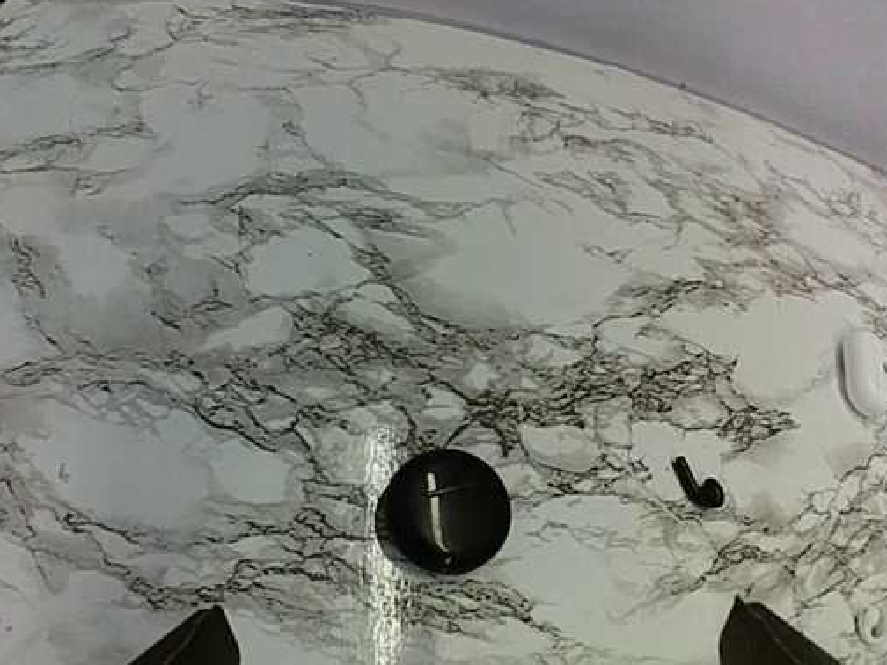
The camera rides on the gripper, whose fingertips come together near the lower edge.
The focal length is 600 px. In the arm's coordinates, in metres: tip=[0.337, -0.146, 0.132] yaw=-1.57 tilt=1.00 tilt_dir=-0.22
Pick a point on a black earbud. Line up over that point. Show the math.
Black earbud: pixel (706, 495)
Spot straight below the gripper: (370, 653)
Gap right in the image: about 0.159 m
Gap up in the image: about 0.070 m
Image right, in the arm's axes = (cos(yaw), sin(yaw)) = (cos(-1.57), sin(-1.57)) = (0.001, -1.000)
Image up, in the arm's axes = (-sin(yaw), cos(yaw)) = (1.000, 0.001)
Move = gap right * image right + gap up * image up = 0.159 * (0.001, -1.000) + 0.070 * (1.000, 0.001) = (0.070, -0.159) m
Target = tip + move = (0.337, -0.146) + (0.070, -0.159) = (0.407, -0.305) m
Length of the move = sqrt(0.070^2 + (-0.159)^2) = 0.174 m
Lined up before moving (within 0.02 m)? 0.174 >= 0.02, so no
